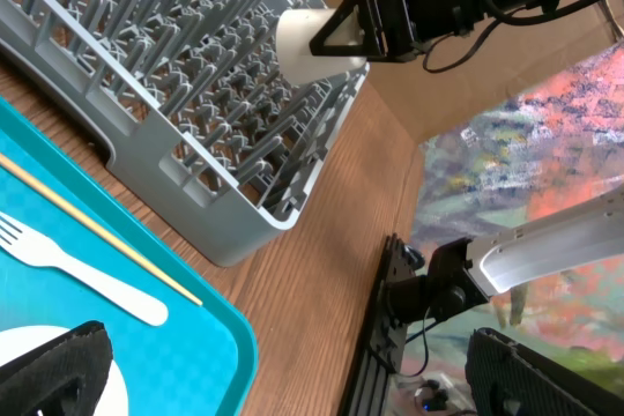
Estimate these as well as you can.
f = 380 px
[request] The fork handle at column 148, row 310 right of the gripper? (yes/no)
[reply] No.
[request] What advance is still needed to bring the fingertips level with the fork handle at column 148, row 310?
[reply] 7.6 inches.
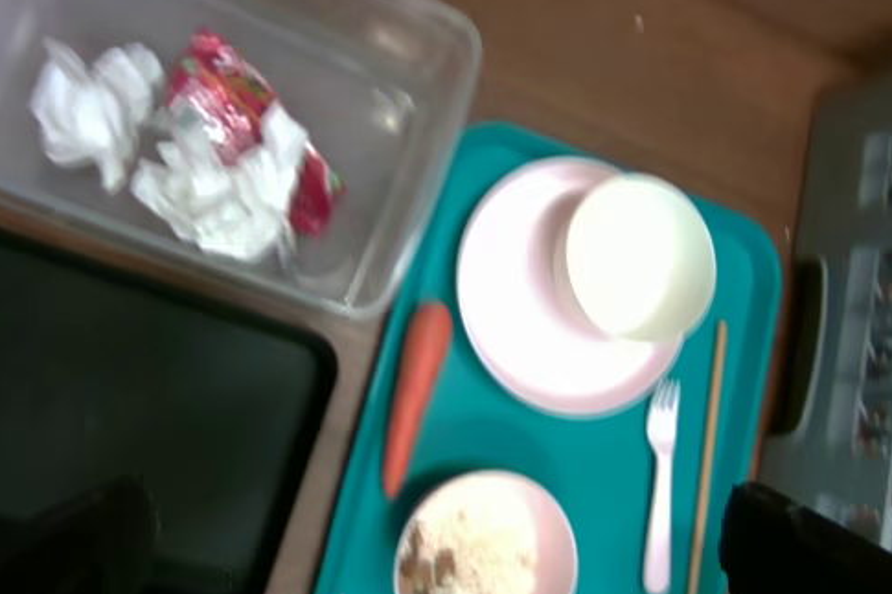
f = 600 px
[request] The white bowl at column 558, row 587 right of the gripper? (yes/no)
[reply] Yes.
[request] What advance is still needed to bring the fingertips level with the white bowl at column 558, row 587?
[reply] 7.7 inches.
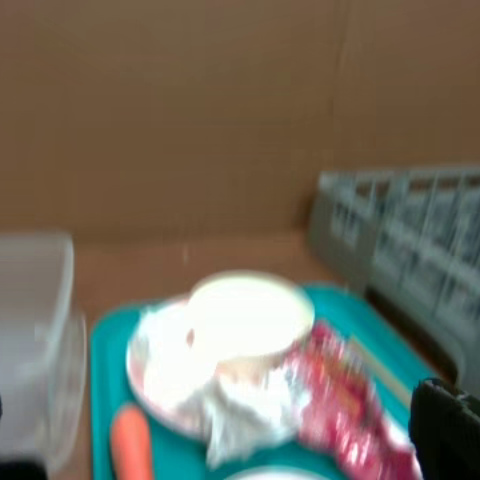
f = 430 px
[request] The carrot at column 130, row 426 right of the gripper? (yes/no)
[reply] No.
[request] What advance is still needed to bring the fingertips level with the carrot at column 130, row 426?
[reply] 6.3 inches.
